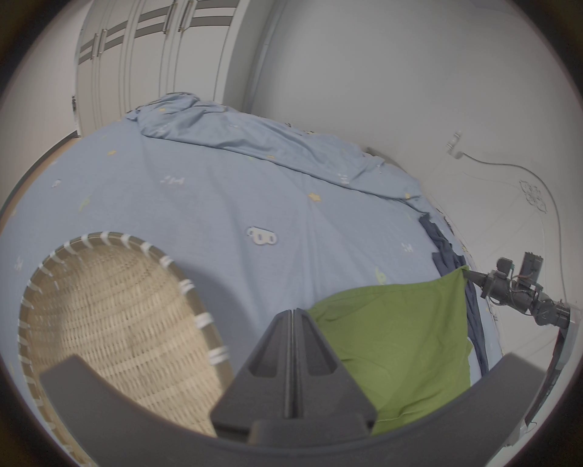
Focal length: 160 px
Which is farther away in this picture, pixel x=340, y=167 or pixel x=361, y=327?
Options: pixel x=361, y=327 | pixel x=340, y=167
pixel x=340, y=167

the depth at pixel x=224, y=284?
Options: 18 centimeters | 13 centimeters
18 centimeters

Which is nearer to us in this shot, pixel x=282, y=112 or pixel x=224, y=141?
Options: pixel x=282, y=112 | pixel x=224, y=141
pixel x=224, y=141

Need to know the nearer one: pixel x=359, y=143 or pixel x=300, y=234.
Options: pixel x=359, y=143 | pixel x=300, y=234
pixel x=300, y=234

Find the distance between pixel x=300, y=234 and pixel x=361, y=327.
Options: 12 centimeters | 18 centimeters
18 centimeters

